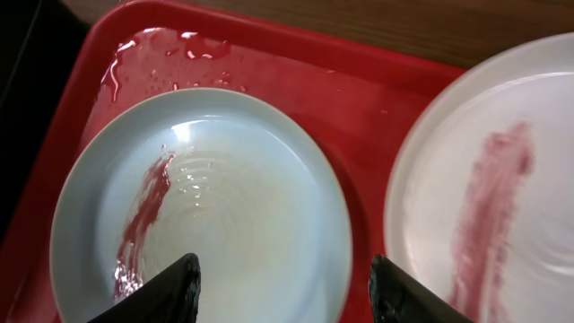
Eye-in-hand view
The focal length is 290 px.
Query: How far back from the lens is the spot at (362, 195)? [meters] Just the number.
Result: 0.176
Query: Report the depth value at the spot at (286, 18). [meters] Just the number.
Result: 0.203
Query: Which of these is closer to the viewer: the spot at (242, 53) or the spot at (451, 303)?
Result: spot at (451, 303)
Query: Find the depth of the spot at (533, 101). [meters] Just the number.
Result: 0.150
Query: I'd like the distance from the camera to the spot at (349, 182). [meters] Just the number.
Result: 0.178
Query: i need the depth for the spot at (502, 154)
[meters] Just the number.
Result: 0.154
